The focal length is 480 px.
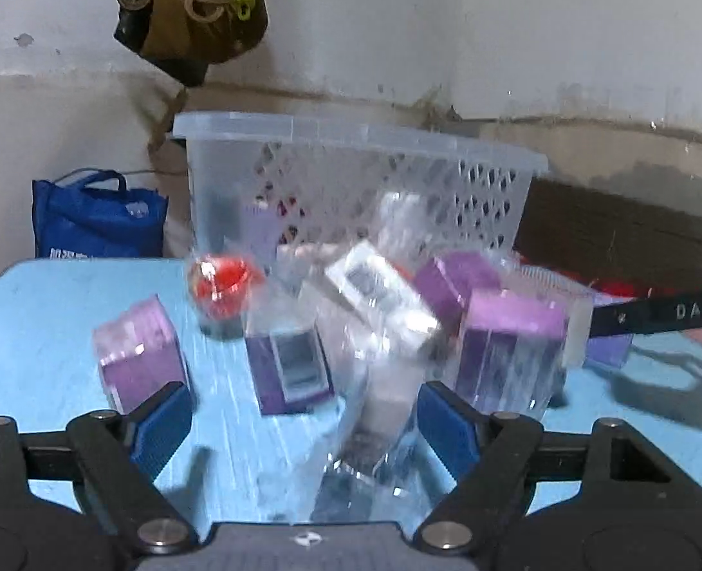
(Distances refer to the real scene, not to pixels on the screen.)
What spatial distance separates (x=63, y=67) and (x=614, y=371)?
3.246ft

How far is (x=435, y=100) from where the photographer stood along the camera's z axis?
138.4cm

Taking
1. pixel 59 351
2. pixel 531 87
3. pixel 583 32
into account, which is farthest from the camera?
pixel 531 87

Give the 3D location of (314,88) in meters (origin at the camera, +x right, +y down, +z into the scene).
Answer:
(-0.082, -0.490, 1.126)

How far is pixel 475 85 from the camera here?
1.348 metres

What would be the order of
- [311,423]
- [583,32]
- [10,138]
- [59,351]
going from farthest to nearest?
[583,32]
[10,138]
[59,351]
[311,423]

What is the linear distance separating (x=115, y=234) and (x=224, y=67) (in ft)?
1.516

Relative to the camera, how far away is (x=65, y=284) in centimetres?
33.2

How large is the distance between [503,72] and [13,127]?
4.141 feet

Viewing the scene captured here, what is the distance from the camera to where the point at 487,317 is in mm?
177

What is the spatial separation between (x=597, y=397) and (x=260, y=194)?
23.3 cm

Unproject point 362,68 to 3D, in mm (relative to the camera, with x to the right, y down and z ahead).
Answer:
(41, -578, 1196)

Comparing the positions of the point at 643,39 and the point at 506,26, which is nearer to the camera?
the point at 643,39

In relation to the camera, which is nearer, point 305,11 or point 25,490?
point 25,490

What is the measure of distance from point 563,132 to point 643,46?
13.16 inches

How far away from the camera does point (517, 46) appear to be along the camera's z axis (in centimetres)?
120.8

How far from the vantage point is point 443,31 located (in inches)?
52.54

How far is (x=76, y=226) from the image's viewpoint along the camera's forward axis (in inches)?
29.31

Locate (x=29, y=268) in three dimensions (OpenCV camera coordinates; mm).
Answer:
(-281, -15, 355)

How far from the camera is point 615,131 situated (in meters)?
1.029

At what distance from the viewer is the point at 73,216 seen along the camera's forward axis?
741 millimetres

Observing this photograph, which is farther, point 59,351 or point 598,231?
point 598,231

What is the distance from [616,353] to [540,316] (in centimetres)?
15.3
